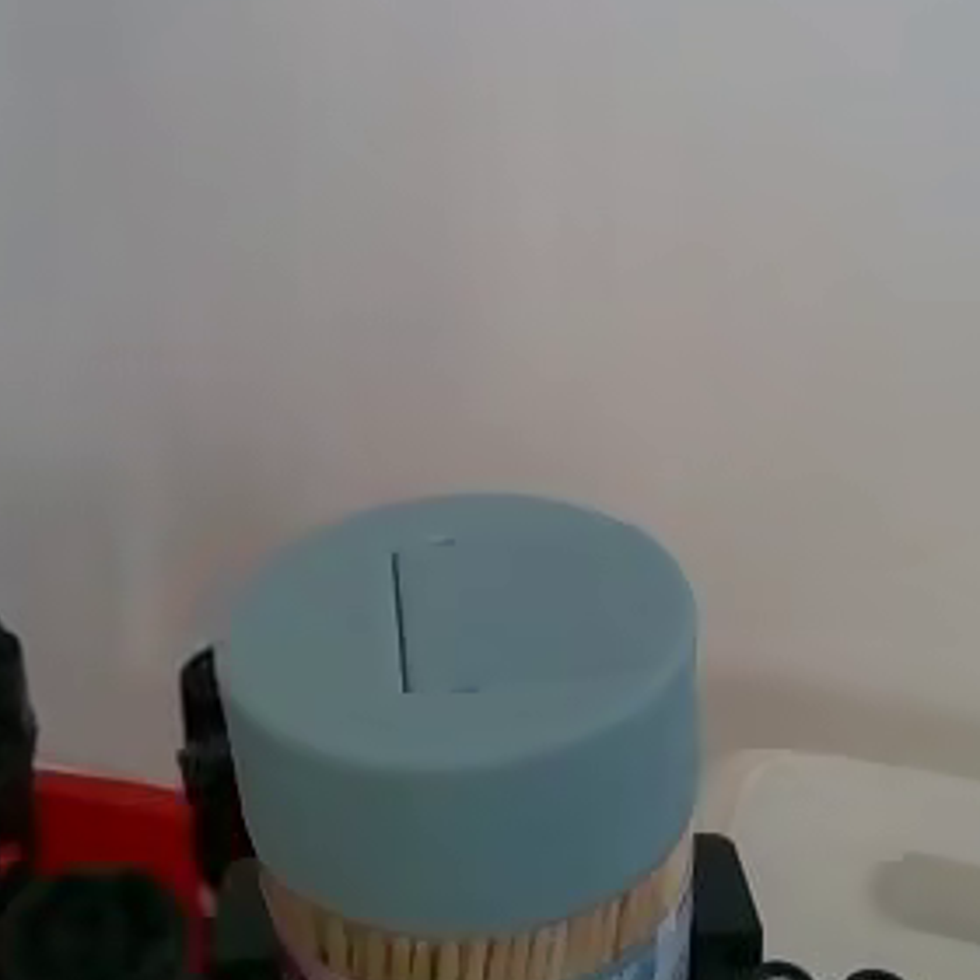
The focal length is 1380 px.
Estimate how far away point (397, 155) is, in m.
0.478
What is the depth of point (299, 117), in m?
0.482
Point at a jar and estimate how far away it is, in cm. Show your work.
Position in the image: (460, 677)
Edges: (261, 860), (686, 824)
Size in pixels = sqrt((686 - 261)**2 + (860 - 824)**2) = 427 px
Actual size ~ 4.0 cm
Distance = focal length * actual size / size in pixels = 1380 * 4.0 / 427 = 12.9 cm
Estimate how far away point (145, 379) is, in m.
0.537
